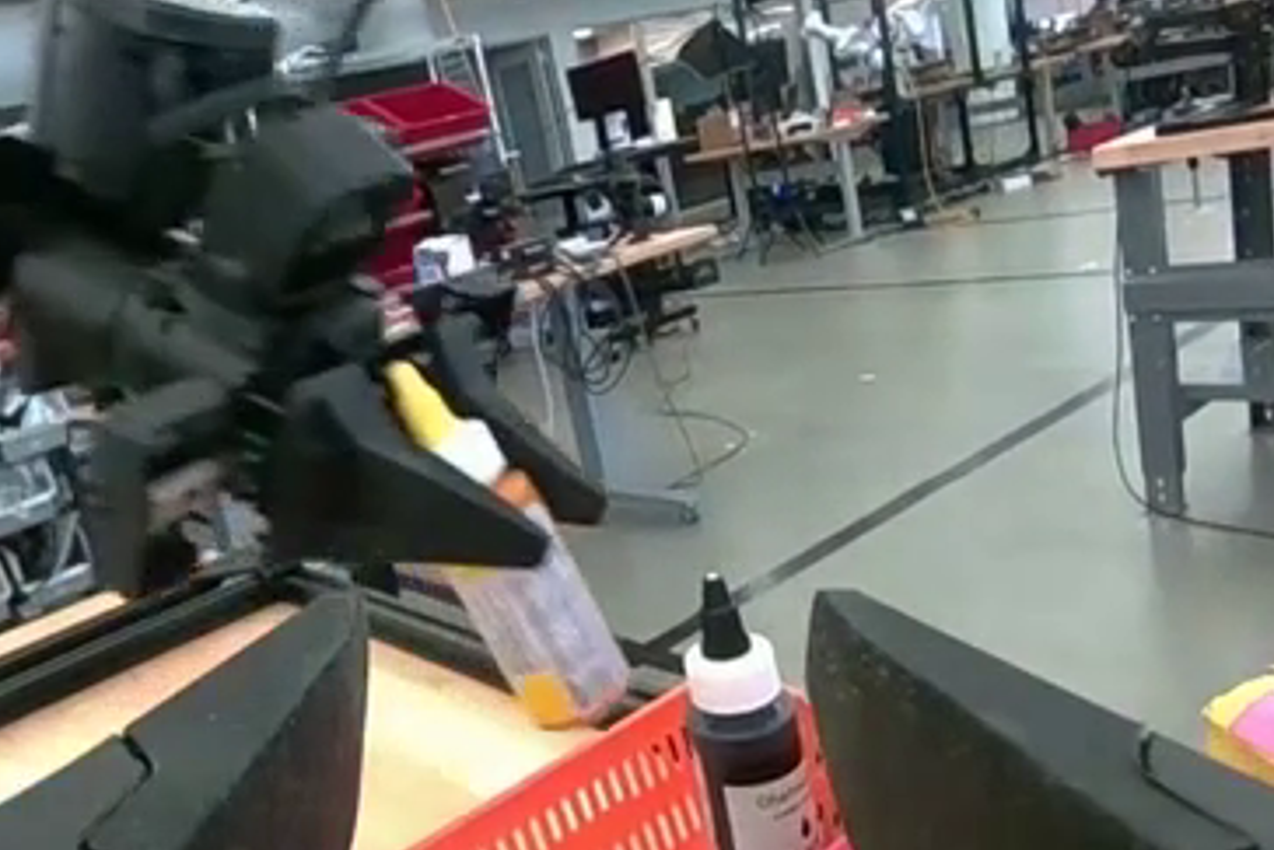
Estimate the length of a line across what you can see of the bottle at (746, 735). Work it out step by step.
True span ≈ 3.0 cm
Opposite edges: (695, 747), (794, 725)
Span in the image = √((794 - 695)² + (747 - 725)²) = 101 px
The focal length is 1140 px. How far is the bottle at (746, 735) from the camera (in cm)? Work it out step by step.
Distance from the camera = focal length × true span / span in the image = 1140 × 3.0 / 101 = 33.9 cm
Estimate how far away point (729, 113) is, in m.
5.793
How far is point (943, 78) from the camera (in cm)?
563.5
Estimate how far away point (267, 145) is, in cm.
32.8
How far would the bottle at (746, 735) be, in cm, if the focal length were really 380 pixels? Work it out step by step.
Distance from the camera = focal length × true span / span in the image = 380 × 3.0 / 101 = 11.3 cm
